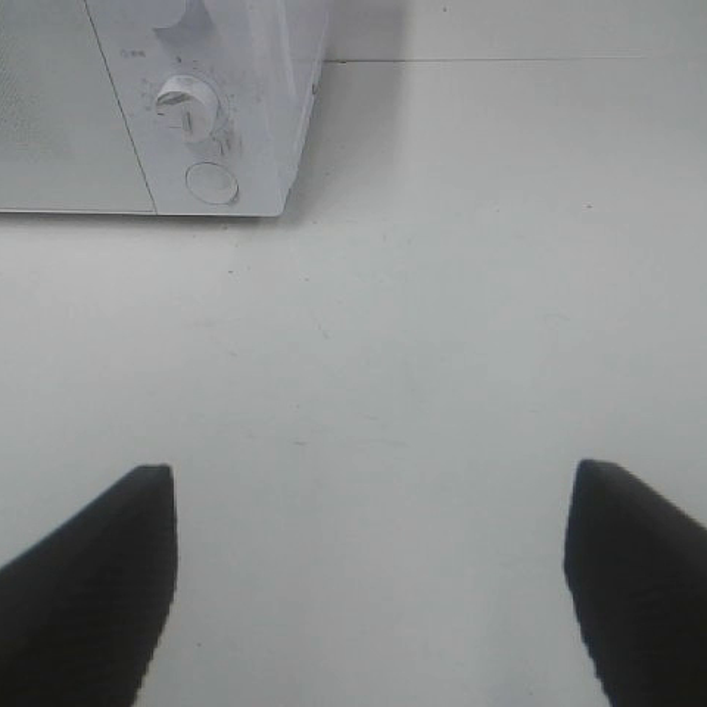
### How far above or below the gripper's pointing line does the microwave at <90, 106> sit in the in-hand camera, in centimeters?
3.3 cm up.

### Relative to the gripper, how far over to the left or right is the round button at <211, 183>, in centimeters?
10.1 cm to the left.

### Is the microwave at <90, 106> left or right of the robot hand?
Left.

